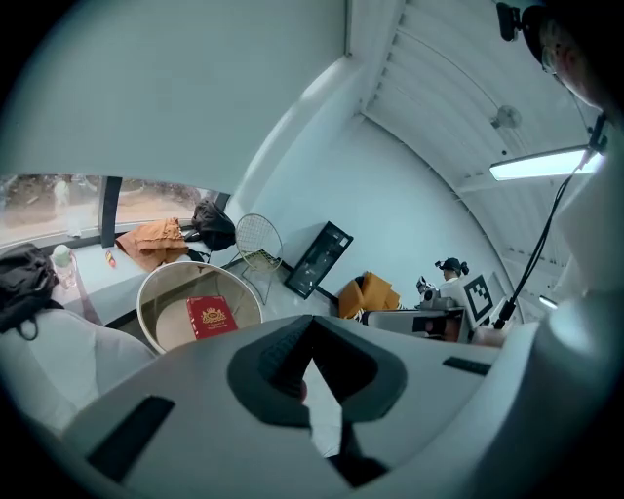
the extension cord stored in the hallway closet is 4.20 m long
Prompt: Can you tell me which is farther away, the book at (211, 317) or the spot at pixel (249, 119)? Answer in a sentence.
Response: I think the spot at pixel (249, 119).

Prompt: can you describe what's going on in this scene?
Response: it's a fisheye view of a pale room with a sloped ceiling, with a dark gripper over a grey surface in the foreground. there are round-backed chairs, bags and clothing by a low window, and a black panel leaning on the wall. a person in a dark cap is in the background on the right, and part of another person shows at the top right.

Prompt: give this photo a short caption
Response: wide-angle gripper view of a cluttered workspace

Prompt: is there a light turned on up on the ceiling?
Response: yes, there is

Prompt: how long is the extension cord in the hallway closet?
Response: the extension cord is 4.20 m long.

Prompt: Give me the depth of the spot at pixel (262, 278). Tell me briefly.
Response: Roughly 1.76m from the viewpoint.

